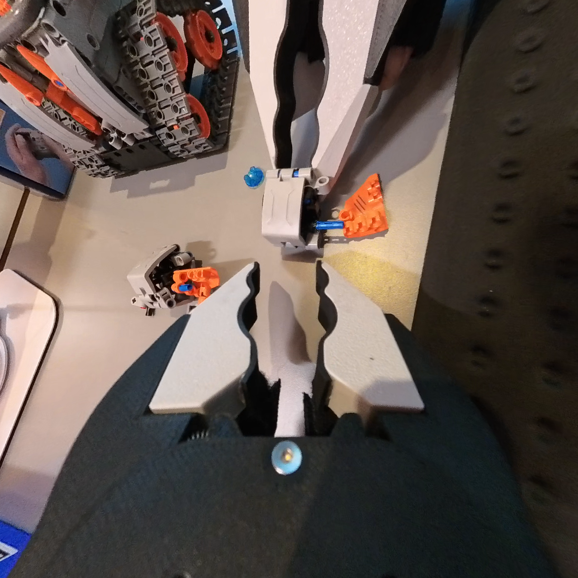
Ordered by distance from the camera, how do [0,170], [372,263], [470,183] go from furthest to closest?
1. [0,170]
2. [372,263]
3. [470,183]

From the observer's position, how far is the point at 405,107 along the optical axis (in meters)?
0.156

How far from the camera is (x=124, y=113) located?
165mm

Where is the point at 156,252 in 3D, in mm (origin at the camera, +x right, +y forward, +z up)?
(-99, 183, 28)

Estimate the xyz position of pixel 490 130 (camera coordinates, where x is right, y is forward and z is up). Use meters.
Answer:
(0.098, 0.118, 0.077)

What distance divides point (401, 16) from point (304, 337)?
0.152 metres

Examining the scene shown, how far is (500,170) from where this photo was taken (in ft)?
0.372

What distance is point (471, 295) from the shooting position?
110mm

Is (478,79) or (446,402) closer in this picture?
(446,402)

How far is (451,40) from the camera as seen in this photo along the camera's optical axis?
152 mm

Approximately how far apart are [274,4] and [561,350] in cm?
19.4

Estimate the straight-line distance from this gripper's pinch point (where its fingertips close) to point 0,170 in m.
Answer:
0.328

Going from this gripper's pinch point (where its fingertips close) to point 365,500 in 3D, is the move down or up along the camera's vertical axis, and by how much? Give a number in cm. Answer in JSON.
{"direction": "down", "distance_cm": 5.3}

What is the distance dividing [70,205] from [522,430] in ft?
1.429

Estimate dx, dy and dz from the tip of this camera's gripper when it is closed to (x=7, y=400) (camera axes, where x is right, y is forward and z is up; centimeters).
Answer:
(-30.7, 11.3, -13.7)

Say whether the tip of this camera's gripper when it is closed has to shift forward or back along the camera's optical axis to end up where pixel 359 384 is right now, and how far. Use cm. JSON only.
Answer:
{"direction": "back", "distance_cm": 8.4}

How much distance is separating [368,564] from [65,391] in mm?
310

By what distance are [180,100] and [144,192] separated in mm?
107

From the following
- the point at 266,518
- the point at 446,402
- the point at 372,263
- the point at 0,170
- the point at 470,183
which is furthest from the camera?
the point at 0,170

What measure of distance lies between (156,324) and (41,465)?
0.185m

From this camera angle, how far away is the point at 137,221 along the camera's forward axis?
240 mm

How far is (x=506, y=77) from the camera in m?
0.119

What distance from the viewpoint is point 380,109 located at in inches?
6.42

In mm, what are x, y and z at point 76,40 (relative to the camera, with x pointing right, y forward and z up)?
(-120, 137, 141)

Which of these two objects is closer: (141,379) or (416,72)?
(141,379)

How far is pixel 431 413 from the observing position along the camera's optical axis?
61mm

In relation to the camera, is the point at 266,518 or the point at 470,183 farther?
the point at 470,183
